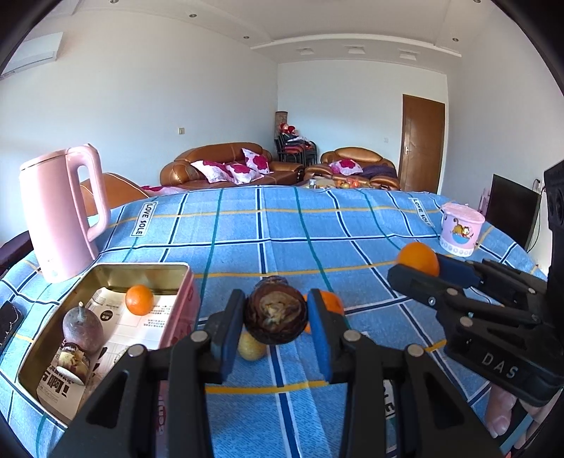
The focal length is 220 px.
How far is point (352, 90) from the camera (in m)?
3.246
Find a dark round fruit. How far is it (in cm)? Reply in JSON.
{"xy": [275, 317], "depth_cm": 10.4}
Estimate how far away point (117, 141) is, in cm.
162.9
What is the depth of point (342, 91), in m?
3.337
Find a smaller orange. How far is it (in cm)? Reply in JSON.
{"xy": [140, 299], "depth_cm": 19.1}
